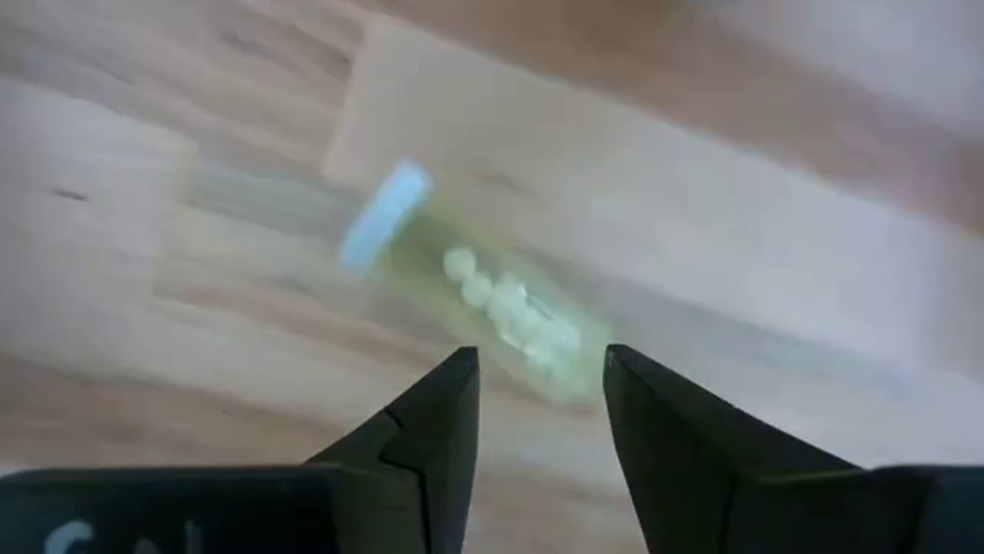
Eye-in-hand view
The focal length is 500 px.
Q: What displacement of the white cap at (402, 194), in camera-frame left/right, up/down and forward/back, would make it coincide with the pale yellow-green medicine bottle at (449, 266)? I need it in inches. Count left and up and forward as positive.
A: (-0.5, -0.7, 0.1)
Q: Assess: is the white cap at (402, 194) narrow enough for a finger spread of 0.9 inches?
A: yep
